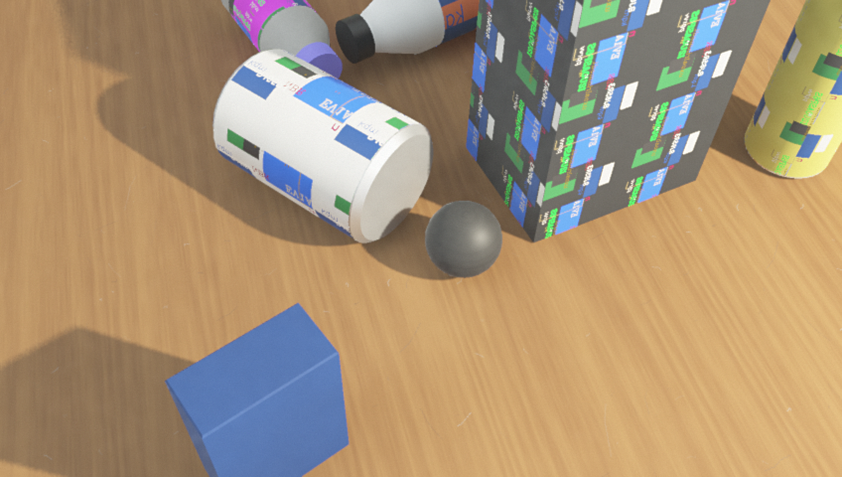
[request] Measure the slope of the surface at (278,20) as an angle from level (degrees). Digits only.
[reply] 25
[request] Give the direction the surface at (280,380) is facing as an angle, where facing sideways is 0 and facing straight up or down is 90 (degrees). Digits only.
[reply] 89
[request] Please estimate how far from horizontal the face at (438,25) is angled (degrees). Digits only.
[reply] 77
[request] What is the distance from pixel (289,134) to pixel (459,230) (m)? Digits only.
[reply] 0.105
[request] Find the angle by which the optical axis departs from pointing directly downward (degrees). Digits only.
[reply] 38
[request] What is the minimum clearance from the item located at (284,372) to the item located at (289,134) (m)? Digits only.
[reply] 0.085
